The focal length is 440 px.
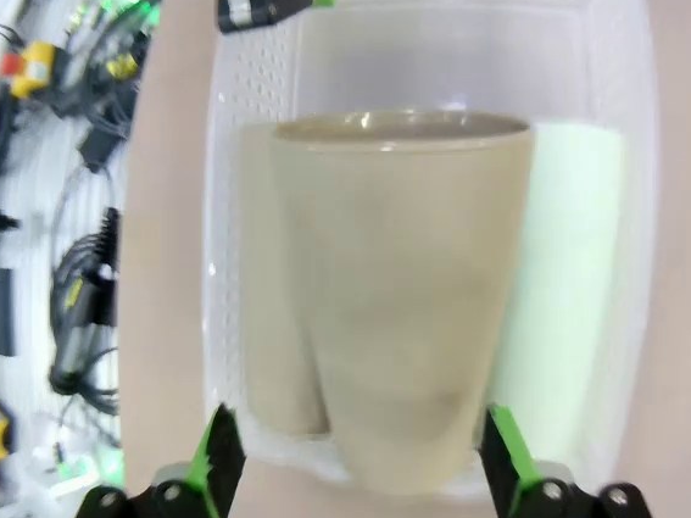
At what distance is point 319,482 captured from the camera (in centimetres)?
28.1

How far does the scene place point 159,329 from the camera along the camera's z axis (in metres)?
0.32

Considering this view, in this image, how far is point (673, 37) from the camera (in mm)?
218

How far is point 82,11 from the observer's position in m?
0.49

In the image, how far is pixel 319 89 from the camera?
0.29 metres

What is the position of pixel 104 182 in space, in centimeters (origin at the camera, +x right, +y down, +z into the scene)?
(-32.4, -10.7, 53.1)

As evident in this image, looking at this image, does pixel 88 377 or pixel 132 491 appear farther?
pixel 88 377

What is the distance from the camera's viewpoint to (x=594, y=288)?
16.1cm

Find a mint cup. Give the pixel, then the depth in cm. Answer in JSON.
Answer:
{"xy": [569, 282], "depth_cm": 15.9}

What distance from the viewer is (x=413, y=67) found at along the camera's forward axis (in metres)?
0.27

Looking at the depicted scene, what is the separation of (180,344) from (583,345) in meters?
0.27

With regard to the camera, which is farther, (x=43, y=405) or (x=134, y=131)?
(x=43, y=405)

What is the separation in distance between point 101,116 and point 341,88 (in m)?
0.39

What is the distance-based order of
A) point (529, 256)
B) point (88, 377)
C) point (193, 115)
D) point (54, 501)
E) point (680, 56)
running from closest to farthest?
1. point (529, 256)
2. point (680, 56)
3. point (193, 115)
4. point (54, 501)
5. point (88, 377)

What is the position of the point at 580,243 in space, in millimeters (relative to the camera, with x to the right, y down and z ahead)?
(91, -7, 156)

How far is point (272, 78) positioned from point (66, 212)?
17.95 inches

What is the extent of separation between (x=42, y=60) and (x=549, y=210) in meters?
0.73

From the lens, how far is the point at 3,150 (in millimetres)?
566
